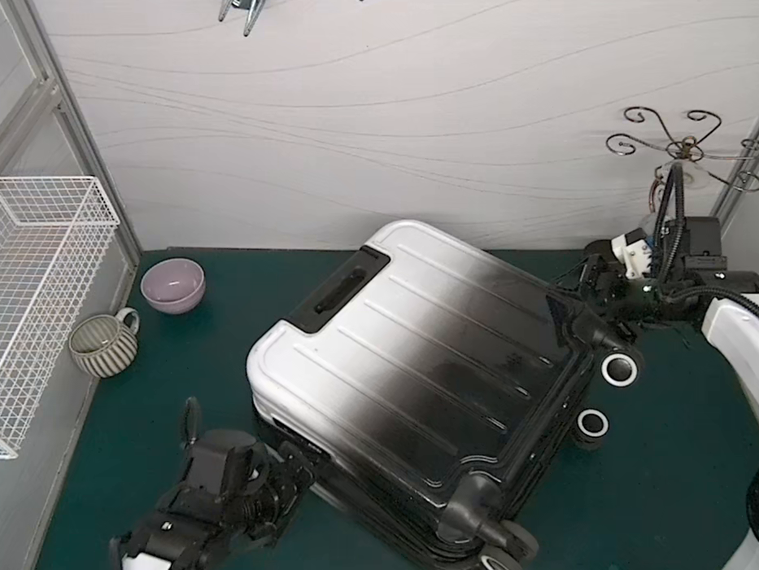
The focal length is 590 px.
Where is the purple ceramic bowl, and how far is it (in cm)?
(172, 285), 114.2 cm
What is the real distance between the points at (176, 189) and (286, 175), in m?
0.22
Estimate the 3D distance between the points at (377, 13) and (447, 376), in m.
0.56
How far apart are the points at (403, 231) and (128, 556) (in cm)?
59.9
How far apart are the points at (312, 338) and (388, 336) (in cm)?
10.6
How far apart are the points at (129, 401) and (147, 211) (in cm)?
36.8
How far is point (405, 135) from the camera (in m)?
1.09
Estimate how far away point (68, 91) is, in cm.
96.9
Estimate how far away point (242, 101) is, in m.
1.02
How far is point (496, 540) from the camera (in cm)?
67.3
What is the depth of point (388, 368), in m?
0.79
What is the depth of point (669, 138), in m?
0.98
